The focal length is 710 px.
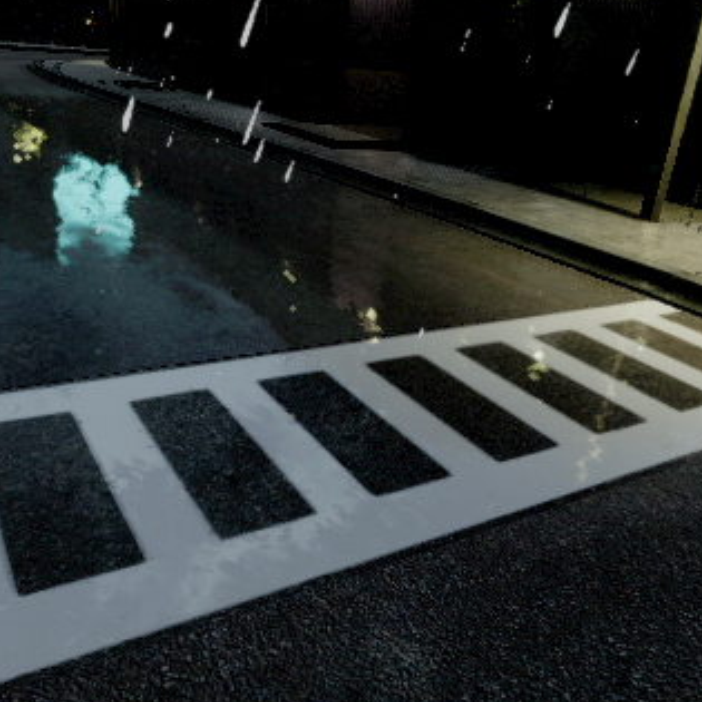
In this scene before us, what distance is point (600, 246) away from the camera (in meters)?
10.5

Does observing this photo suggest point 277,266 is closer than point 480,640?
No

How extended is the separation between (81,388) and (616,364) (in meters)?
4.96

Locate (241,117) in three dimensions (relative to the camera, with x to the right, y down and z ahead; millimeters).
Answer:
(-3363, -7224, 22891)

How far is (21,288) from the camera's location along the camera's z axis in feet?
24.9

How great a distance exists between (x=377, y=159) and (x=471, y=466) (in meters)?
13.1

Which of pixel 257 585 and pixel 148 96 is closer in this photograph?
pixel 257 585

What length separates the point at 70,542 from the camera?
392 cm

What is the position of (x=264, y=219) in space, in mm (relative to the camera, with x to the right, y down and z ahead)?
(-1351, -2040, 11455)

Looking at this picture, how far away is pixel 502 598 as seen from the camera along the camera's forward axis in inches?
148

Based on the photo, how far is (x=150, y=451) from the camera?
486cm

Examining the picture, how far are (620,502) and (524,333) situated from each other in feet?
10.4

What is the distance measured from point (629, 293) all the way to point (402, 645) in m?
7.26

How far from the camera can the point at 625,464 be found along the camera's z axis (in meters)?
5.19

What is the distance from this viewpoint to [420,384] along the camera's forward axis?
6.22 m

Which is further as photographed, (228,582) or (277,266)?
(277,266)

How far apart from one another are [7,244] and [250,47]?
19.1 m

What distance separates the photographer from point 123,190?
12.5 metres

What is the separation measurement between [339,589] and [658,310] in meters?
6.64

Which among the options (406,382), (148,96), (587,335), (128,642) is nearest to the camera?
(128,642)

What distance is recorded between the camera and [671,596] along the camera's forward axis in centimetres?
387

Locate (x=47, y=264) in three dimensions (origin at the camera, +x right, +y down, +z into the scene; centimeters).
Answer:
(-348, -98, 843)

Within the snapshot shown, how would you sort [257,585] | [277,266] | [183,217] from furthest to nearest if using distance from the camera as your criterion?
[183,217]
[277,266]
[257,585]
